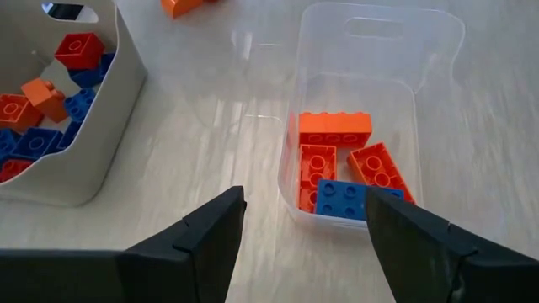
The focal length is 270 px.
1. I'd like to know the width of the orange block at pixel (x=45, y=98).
The orange block at pixel (x=45, y=98): about 1.0 inches.
